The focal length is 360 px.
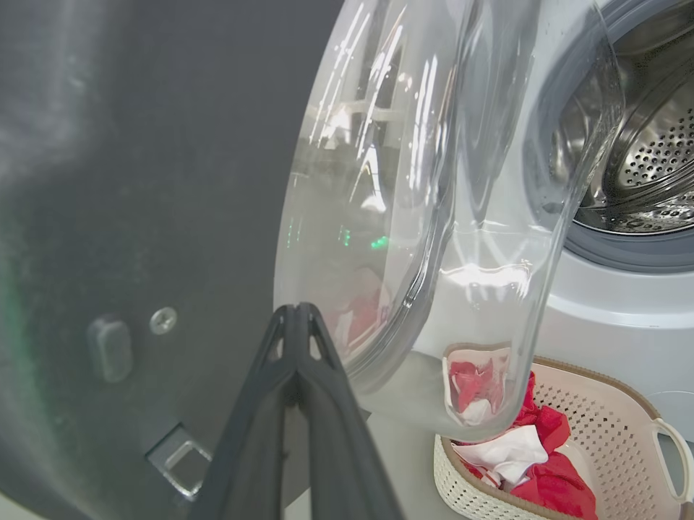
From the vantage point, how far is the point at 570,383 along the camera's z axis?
0.56m

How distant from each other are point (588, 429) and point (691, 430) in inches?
6.58

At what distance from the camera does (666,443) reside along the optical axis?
1.547 feet

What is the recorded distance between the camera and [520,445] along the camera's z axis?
0.48 meters

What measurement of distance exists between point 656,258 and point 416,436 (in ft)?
1.31

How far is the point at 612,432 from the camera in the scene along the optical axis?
21.43 inches

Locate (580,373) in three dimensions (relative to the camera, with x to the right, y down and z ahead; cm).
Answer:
(33.0, 16.1, 54.9)

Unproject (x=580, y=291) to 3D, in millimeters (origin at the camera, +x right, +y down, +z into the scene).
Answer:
(309, 42, 512)

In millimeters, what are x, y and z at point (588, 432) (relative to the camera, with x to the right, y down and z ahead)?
(359, 258, 574)

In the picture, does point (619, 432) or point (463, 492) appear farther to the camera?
point (619, 432)

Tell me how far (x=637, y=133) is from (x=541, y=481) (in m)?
0.57

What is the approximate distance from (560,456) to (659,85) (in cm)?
57.2

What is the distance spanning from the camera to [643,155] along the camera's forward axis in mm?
650

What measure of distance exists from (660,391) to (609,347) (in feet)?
0.38

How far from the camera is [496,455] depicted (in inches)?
18.97

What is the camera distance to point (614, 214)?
0.70 m

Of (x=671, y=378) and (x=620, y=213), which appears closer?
(x=671, y=378)

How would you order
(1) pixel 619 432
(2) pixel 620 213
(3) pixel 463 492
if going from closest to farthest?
(3) pixel 463 492, (1) pixel 619 432, (2) pixel 620 213

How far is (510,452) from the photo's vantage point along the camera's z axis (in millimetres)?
480

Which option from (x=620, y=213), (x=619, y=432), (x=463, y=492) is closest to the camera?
(x=463, y=492)

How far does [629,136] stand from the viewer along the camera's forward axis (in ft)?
2.10

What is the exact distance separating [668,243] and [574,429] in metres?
0.31
